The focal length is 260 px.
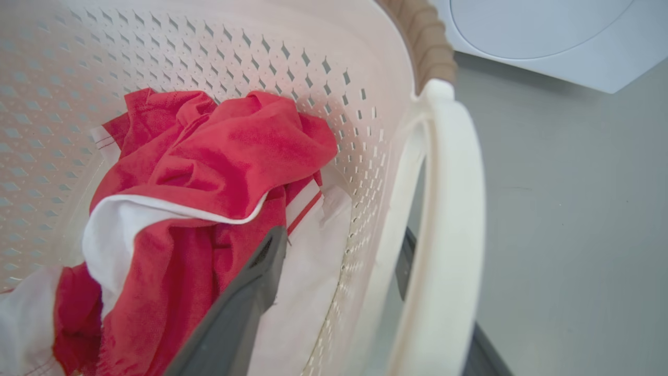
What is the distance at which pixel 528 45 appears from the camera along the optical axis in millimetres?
227

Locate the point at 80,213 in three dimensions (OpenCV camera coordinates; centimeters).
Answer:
(-20.4, 0.4, 19.9)

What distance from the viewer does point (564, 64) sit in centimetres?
23.2

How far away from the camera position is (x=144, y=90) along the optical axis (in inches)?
8.13

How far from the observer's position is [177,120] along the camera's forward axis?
20.0cm

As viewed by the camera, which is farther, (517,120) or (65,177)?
(517,120)

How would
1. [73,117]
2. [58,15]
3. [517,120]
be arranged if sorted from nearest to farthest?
[58,15]
[73,117]
[517,120]

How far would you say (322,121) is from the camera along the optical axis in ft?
0.566

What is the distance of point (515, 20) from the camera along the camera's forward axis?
0.691ft

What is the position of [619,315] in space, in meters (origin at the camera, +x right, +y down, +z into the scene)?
(0.224, 0.085, 0.190)

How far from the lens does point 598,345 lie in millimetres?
186

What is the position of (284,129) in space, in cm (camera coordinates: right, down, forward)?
(-2.9, -4.5, 14.5)

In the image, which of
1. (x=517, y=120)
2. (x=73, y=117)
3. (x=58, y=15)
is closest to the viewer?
(x=58, y=15)

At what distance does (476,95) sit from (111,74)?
0.323 m

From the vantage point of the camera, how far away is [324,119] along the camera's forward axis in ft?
0.567

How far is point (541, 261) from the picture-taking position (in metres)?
0.207

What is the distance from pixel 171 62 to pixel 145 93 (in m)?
0.041

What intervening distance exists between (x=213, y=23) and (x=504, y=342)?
0.985 ft

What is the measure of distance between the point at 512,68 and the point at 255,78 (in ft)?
0.851

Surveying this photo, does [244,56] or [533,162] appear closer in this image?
[244,56]

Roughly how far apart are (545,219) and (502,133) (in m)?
0.086

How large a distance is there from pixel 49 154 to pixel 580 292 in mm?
423
